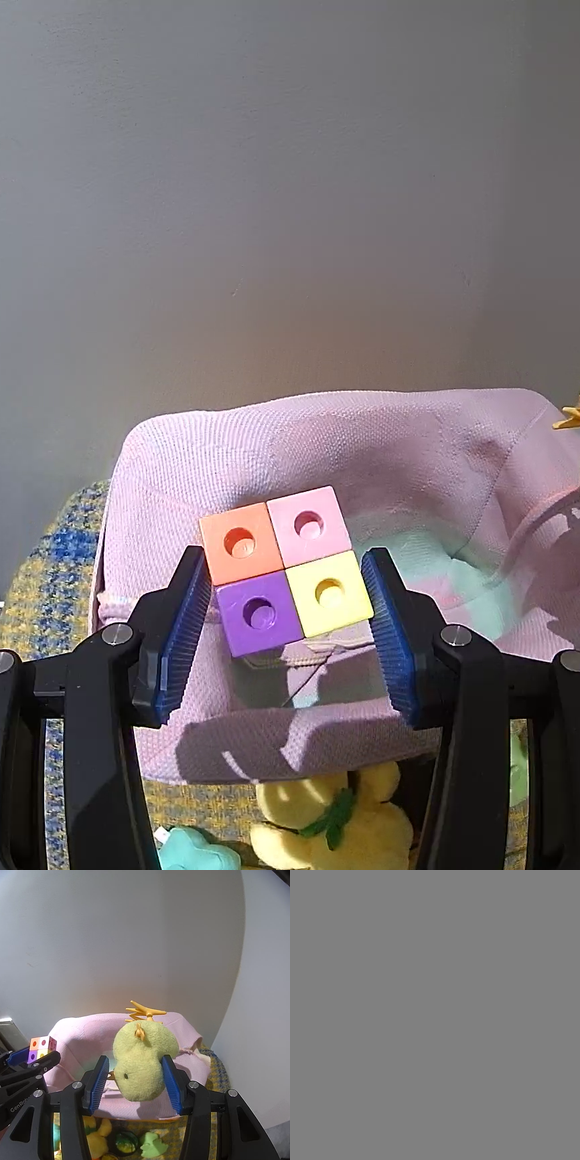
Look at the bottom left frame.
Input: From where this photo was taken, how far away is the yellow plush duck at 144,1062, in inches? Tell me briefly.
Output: I'd say 4.3 in.
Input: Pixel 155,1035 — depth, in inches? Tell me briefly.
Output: 5.0 in from the camera.
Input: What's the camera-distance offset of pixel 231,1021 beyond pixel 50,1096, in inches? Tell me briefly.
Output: About 10.6 in further away.
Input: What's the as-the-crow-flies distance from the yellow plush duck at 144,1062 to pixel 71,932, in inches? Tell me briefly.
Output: I'd say 11.7 in.
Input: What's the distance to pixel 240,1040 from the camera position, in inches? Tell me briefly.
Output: Estimated at 10.8 in.
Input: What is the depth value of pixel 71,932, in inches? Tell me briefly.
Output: Roughly 8.9 in from the viewpoint.
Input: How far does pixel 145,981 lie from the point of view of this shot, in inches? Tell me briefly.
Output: Roughly 12.8 in.
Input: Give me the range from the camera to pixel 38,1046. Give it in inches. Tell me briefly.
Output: Somewhere near 5.9 in.
